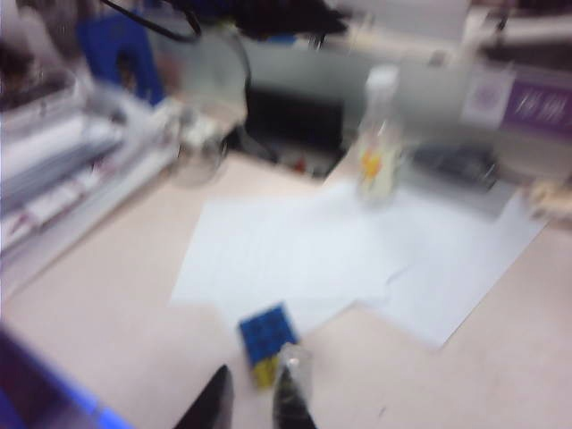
<question>Depth to point 505,372, please. Tell me briefly.</question>
<answer>The z-distance from the camera to point 505,372 is 464 mm.</answer>
<question>In this photo, does point 216,141 lie less than 500 mm from the point the shot was taken from?</question>
<answer>No</answer>
<question>Give the depth of point 119,261 relative to the camera. Tell me briefly.</question>
<answer>Point 119,261 lies at roughly 644 mm from the camera.</answer>
<question>distance from camera to point 224,117? Tell me briefly.</question>
<answer>Looking through the camera, point 224,117 is about 929 mm away.</answer>
<question>1000 mm: is point 357,371 farther than that from the camera?</question>
<answer>No</answer>
<question>Point 154,352 — depth? Tell me briefly.</question>
<answer>The camera's distance to point 154,352 comes out to 521 mm.</answer>
<question>What's the camera's distance to point 99,297? Answer in a sentence.</question>
<answer>The estimated depth of point 99,297 from the camera is 596 mm.</answer>
